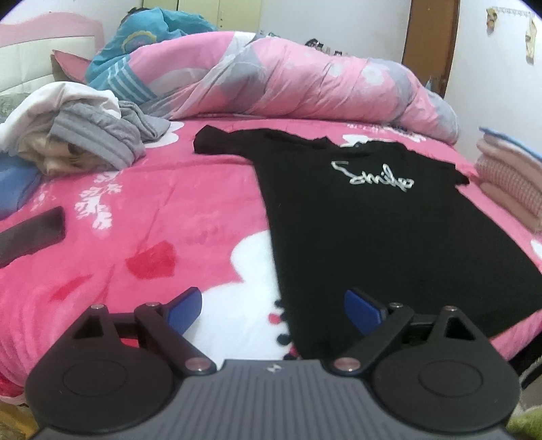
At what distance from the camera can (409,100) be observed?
79.6 centimetres

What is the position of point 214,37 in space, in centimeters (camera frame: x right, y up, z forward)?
(-16.2, 54.0, 53.5)

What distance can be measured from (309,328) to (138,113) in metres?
0.535

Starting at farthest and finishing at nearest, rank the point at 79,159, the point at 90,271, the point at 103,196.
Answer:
the point at 79,159, the point at 103,196, the point at 90,271

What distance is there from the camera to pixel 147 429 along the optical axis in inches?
1.42

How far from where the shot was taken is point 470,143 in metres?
1.366

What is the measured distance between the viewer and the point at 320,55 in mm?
681

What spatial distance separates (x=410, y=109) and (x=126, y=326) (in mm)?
1093

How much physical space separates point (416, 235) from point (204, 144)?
1.281 feet

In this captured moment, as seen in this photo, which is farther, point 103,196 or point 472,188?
point 472,188

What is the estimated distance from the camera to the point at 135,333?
0.084m

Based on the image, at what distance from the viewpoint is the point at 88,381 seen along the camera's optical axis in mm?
44

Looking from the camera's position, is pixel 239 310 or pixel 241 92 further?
pixel 241 92

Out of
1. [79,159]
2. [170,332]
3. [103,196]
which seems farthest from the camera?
[79,159]

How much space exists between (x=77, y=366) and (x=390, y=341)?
9.8 cm

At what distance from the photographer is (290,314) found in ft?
0.622

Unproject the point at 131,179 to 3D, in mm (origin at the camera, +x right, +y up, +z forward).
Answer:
(-218, 81, 341)

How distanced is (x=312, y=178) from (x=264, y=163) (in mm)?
84

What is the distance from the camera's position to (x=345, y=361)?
2.49 inches

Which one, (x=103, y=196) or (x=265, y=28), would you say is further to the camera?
(x=265, y=28)

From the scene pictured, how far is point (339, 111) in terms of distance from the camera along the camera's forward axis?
71.7 centimetres

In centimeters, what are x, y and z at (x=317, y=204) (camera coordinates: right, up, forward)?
(5.9, 3.7, 33.0)

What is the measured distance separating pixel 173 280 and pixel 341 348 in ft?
0.464
